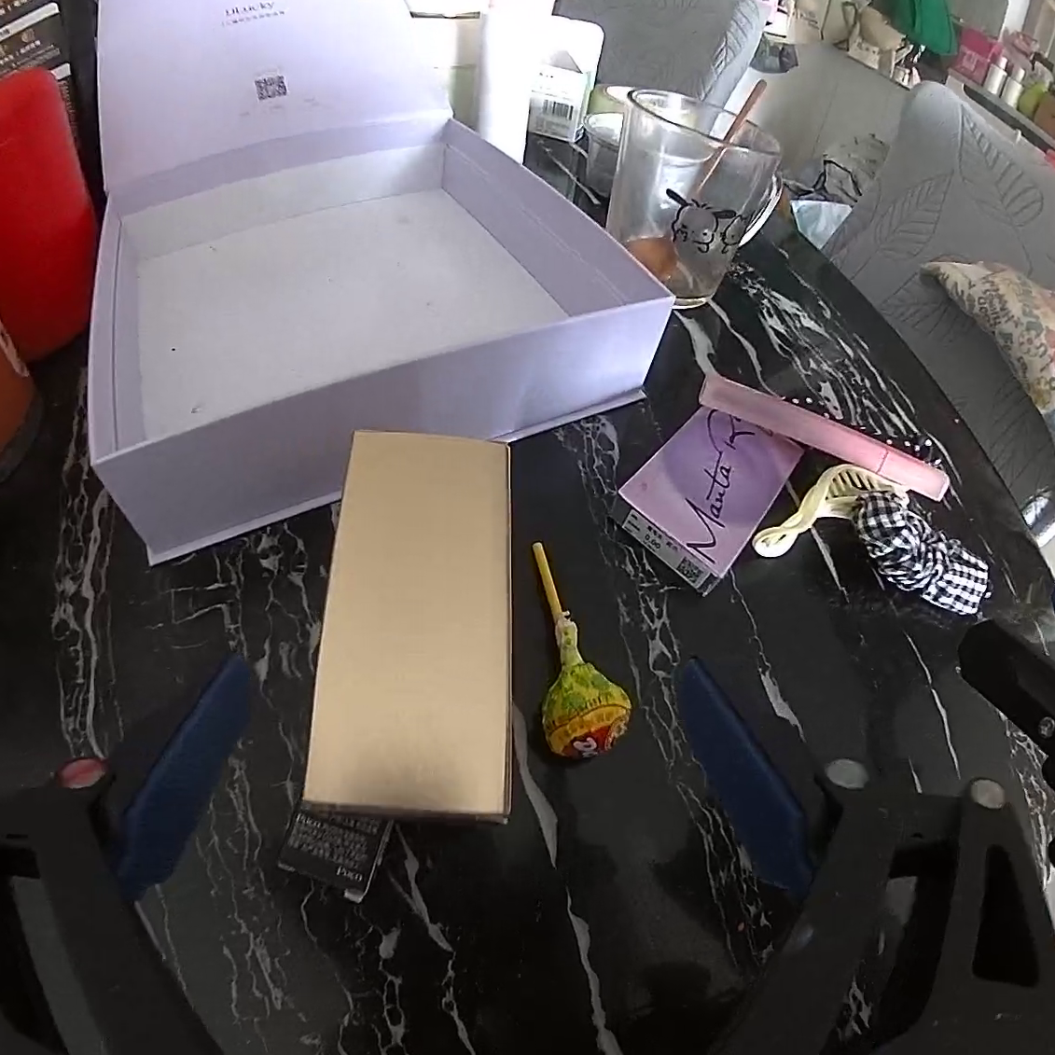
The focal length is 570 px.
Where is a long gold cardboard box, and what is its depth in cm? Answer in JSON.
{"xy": [415, 628], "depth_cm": 12.9}
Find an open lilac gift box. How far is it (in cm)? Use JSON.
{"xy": [312, 301], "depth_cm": 27.6}
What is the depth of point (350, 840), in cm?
13.0
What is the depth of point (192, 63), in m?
0.26
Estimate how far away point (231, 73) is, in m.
0.27
